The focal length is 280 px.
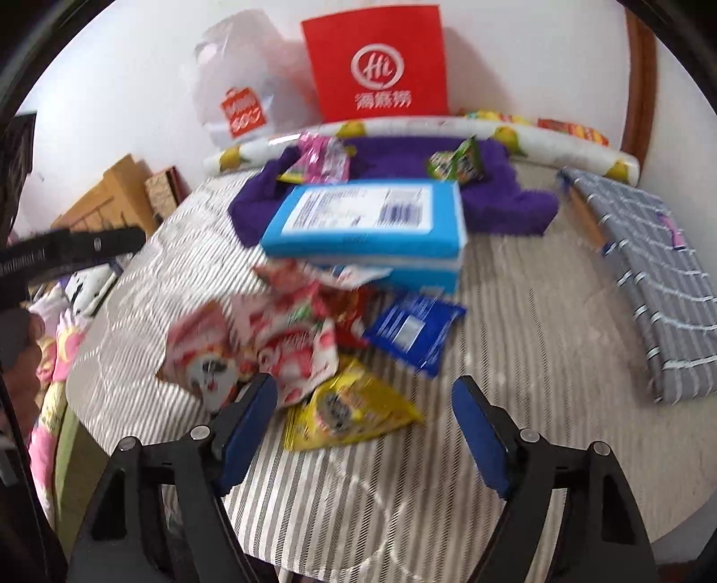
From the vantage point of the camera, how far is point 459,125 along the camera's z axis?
1.131 feet

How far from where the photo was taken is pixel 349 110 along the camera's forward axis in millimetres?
403

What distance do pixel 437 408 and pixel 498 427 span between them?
97 mm

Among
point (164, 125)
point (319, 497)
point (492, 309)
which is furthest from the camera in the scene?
point (164, 125)

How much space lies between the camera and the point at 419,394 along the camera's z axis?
0.172m

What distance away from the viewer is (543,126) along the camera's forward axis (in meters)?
0.385

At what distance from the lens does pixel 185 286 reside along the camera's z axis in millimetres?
279

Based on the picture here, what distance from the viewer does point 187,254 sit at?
1.055ft

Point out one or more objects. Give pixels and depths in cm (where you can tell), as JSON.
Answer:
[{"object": "folded grey checked cloth", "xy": [659, 278]}, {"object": "blue packet", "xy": [415, 330], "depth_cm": 18.0}, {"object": "yellow packet", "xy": [350, 415], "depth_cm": 14.0}]

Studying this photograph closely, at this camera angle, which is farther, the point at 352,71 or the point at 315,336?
the point at 352,71

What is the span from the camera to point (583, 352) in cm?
16.4

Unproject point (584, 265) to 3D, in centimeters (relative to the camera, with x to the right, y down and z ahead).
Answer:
(22.8, -4.1, 21.7)

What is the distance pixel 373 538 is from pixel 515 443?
0.380 ft

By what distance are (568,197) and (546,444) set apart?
0.383 metres

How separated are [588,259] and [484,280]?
5.47 inches

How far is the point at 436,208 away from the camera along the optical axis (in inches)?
7.73

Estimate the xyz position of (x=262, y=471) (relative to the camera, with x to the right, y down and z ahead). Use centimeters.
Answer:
(-6.8, 11.0, 15.0)
